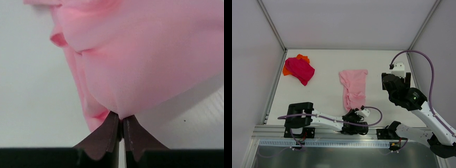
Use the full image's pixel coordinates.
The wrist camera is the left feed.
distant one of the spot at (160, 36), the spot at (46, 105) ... spot at (46, 105)
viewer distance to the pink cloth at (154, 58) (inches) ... 5.9
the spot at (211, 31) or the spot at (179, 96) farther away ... spot at (179, 96)
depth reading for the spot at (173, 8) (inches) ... 6.0
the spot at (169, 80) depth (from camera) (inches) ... 5.9
